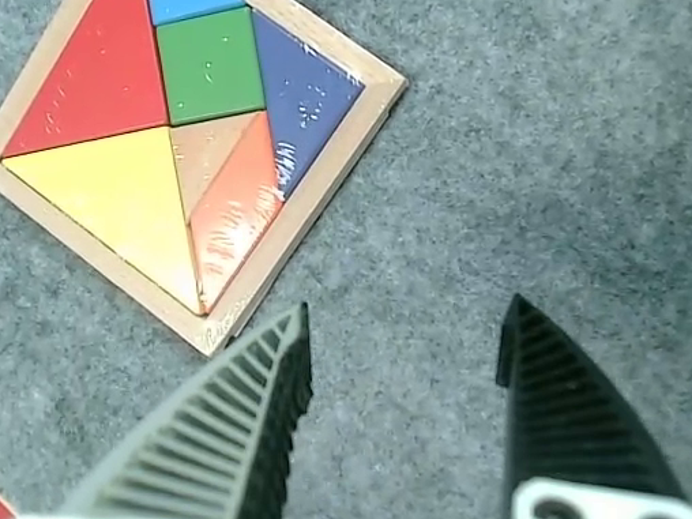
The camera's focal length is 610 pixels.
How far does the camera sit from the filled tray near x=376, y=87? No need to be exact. 0.20 metres.
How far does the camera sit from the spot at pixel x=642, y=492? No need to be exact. 0.08 metres.
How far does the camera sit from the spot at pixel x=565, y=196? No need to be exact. 0.20 metres.
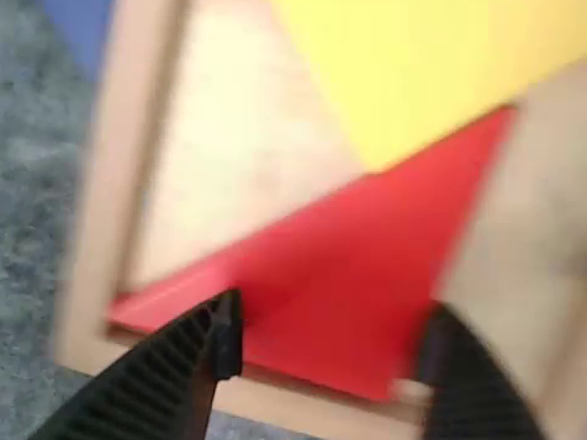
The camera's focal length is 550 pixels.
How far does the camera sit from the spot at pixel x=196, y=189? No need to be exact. 0.12 metres.
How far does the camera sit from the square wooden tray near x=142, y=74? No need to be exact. 0.11 metres.
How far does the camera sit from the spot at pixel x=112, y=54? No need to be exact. 0.11 metres.
